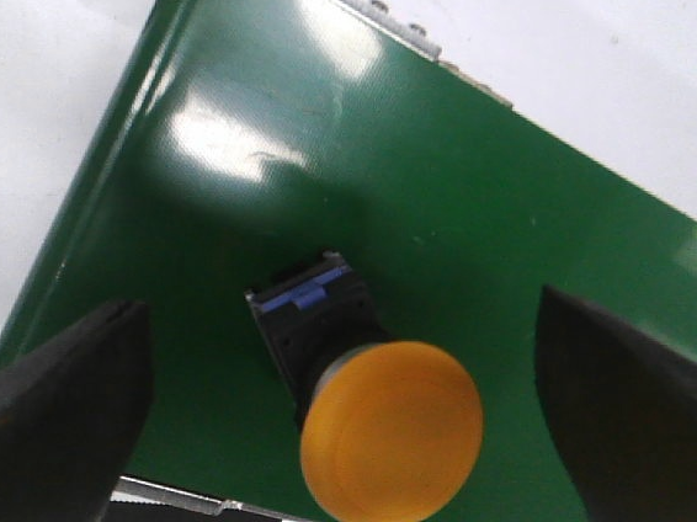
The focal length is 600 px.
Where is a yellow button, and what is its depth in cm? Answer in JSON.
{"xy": [393, 429], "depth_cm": 12.0}
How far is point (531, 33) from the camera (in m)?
0.27
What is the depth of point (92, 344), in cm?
8.8
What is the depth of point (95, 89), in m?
0.22
